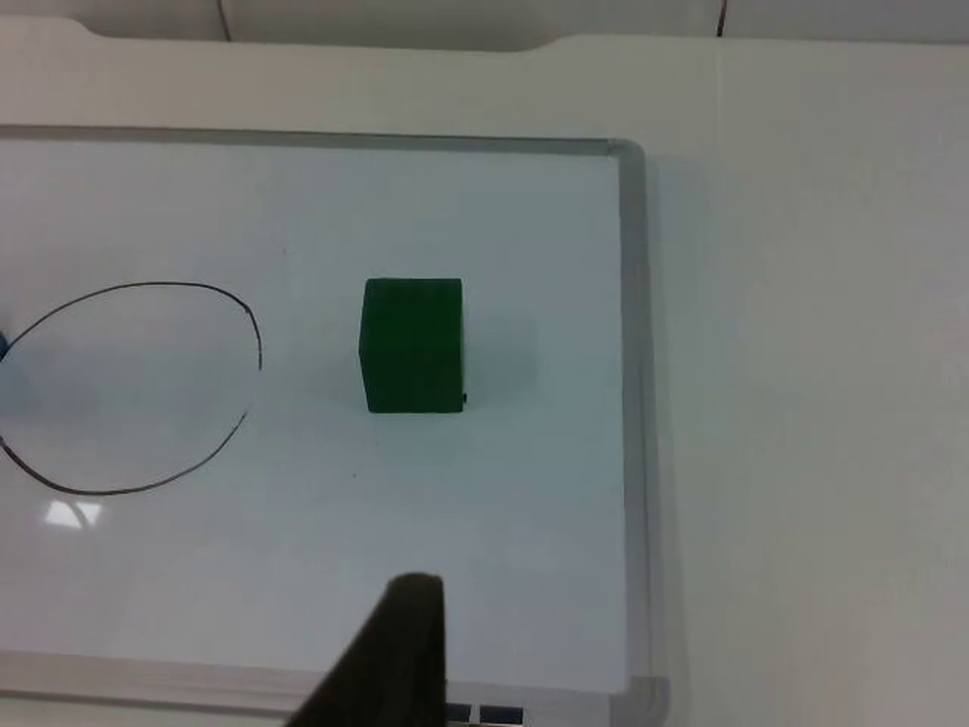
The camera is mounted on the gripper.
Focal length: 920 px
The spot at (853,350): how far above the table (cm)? 0.0 centimetres
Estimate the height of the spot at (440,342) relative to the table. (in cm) 5.5 centimetres
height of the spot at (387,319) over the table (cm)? 5.7 centimetres
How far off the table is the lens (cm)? 37.3 centimetres
